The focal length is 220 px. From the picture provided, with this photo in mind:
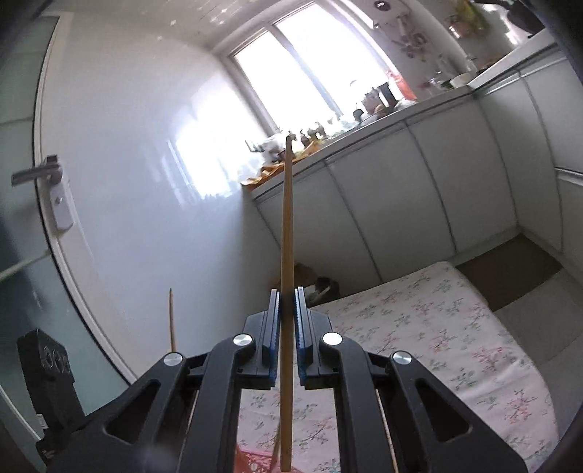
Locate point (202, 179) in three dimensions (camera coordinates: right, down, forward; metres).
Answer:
(-0.346, -0.251, 0.843)

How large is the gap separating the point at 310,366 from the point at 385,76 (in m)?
1.75

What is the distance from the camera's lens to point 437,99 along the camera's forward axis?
0.63 meters

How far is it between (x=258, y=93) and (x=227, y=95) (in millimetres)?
369

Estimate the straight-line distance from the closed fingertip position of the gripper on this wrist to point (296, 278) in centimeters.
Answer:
85.0

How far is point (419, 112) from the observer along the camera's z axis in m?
0.69

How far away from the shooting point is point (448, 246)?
832mm

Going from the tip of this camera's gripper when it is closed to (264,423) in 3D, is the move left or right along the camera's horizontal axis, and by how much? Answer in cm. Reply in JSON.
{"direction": "left", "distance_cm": 4.6}

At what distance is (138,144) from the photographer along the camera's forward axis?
0.60m

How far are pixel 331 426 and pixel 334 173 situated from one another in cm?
88.9

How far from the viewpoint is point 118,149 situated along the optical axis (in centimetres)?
51.9

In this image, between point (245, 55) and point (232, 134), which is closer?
point (232, 134)

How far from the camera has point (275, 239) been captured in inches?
44.78

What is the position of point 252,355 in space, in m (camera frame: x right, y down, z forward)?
(-0.012, 0.040, 0.071)

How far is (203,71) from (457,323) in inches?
71.99

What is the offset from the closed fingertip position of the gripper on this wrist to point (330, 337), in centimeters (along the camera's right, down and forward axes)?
(1.5, -0.1, -5.4)

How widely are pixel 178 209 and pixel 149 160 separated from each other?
0.21m

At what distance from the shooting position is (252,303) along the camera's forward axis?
83.1 cm

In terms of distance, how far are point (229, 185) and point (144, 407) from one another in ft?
3.33

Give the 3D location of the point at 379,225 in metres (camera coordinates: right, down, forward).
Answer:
(0.399, -0.070, 0.923)

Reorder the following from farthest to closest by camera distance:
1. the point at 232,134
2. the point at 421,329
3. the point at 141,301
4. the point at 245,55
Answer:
the point at 245,55, the point at 232,134, the point at 141,301, the point at 421,329

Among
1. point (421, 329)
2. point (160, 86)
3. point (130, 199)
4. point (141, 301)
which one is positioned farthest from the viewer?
point (160, 86)

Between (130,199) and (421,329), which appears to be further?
(130,199)

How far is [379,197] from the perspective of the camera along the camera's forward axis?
88.5 cm

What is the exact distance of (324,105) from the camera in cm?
141.4

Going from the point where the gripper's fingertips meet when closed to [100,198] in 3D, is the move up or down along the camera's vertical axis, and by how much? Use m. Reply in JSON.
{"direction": "up", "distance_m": 0.152}

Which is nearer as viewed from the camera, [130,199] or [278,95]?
[130,199]
